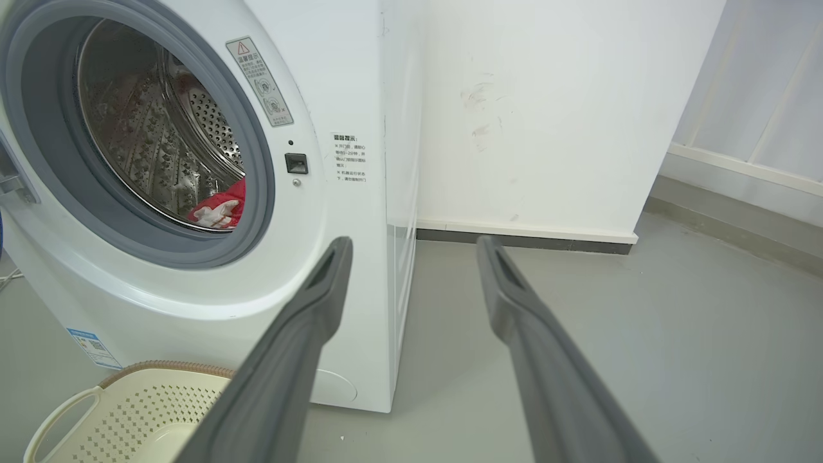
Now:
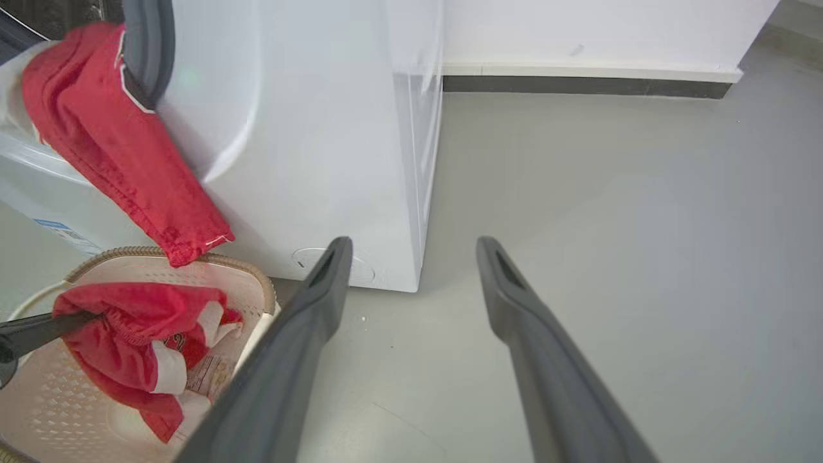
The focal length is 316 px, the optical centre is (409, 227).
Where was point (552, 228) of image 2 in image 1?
[501, 357]
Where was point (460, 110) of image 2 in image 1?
[428, 256]
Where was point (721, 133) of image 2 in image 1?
[628, 281]
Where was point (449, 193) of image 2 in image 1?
[419, 325]
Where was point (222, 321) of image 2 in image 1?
hidden
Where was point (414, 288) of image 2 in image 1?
[388, 409]
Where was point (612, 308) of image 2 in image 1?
hidden
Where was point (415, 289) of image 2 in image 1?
[388, 409]
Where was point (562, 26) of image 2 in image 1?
[502, 203]
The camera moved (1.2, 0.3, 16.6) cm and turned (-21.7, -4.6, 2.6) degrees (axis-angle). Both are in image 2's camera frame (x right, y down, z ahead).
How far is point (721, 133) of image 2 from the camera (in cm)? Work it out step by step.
Same point in image 1: (628, 281)
Lens distortion: too large to triangulate
Depth ≈ 66.1 cm
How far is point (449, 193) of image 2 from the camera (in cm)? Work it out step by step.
Same point in image 1: (419, 325)
Lens distortion: small
Corrected for the turn = (419, 325) rotated by (21.7, 4.6, -2.6) degrees = (445, 201)
Disparity in y = 201 − 193 = 8 px, too small to triangulate
Depth ≈ 62.9 cm
